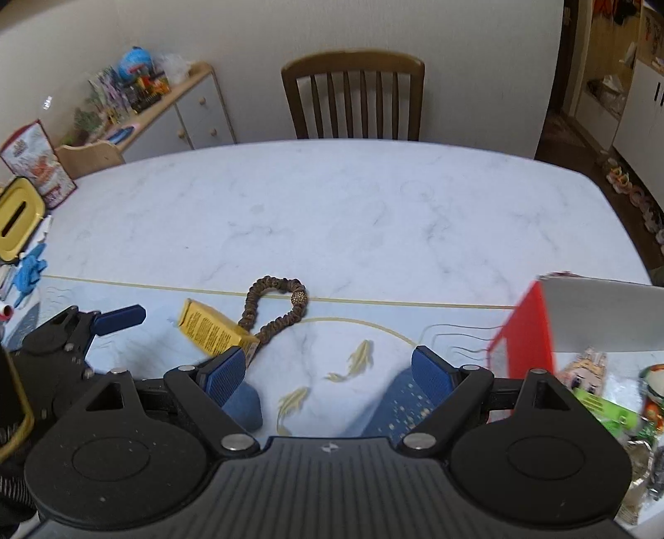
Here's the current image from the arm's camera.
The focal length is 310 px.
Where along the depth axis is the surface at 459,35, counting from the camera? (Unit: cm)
about 73 centimeters
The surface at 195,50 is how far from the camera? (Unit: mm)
about 846 millimeters
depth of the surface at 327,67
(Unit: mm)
about 813 millimeters
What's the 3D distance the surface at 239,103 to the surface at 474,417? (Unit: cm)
about 127 centimeters
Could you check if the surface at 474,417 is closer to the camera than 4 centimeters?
no
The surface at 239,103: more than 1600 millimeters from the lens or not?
no
